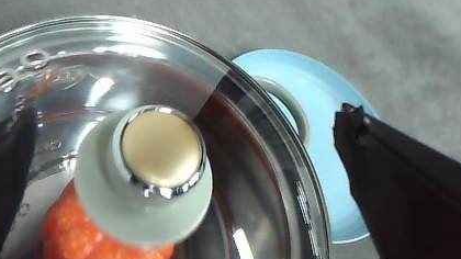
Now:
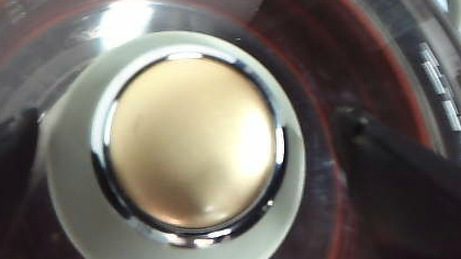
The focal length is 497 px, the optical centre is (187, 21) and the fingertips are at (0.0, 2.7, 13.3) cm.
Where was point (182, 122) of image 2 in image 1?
[159, 137]
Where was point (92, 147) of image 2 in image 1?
[112, 145]
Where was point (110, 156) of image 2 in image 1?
[122, 148]
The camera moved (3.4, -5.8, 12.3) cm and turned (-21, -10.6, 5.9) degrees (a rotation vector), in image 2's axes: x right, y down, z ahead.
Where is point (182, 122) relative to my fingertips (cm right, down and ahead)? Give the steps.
Same point in image 1: (159, 137)
Lens distortion: small
With the camera's turn undone = (159, 137) rotated by (21, 10.6, -5.9) degrees = (254, -50)
Parallax in y = -50 - 122 = -172 px
Pixels from centre = -50 - 21 = -71 px
Depth = (focal length * move down - pixels from centre * move ahead) / parallax = (497 * (-5.8) - (-71) * 12.3) / (-172) = (-2882.6 - (-873.3)) / (-172) = -2009.3 / (-172) = 11.7 cm
Right of the camera = (x - centre x) * depth / focal length = (182 - 187) * 11.7 / 497 = -0.1 cm
Down from the camera = (y - centre y) * depth / focal length = (122 - 21) * 11.7 / 497 = 2.4 cm
Offset = (right, down, depth) - fingertips = (-0.1, 2.4, 11.7) - (0.0, 2.7, 13.3) = (-0.1, -0.3, -1.6) cm
Would the fingertips close on that exact spot? yes
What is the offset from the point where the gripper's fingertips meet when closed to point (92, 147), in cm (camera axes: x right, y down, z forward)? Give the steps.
Same point in image 1: (112, 145)
Lens distortion: small
With the camera's turn undone = (112, 145) rotated by (21, 10.6, -5.9) degrees = (209, -38)
Parallax in y = -38 - 147 = -185 px
Pixels from centre = -38 - 21 = -59 px
Depth = (focal length * move down - pixels from centre * move ahead) / parallax = (497 * (-5.8) - (-59) * 12.3) / (-185) = (-2882.6 - (-725.7)) / (-185) = -2156.9 / (-185) = 11.7 cm
Right of the camera = (x - centre x) * depth / focal length = (92 - 187) * 11.7 / 497 = -2.2 cm
Down from the camera = (y - centre y) * depth / focal length = (147 - 21) * 11.7 / 497 = 3.0 cm
Offset = (right, down, depth) - fingertips = (-2.2, 3.0, 11.7) - (0.0, 2.7, 13.3) = (-2.2, 0.3, -1.6) cm
Would the fingertips close on that exact spot? maybe
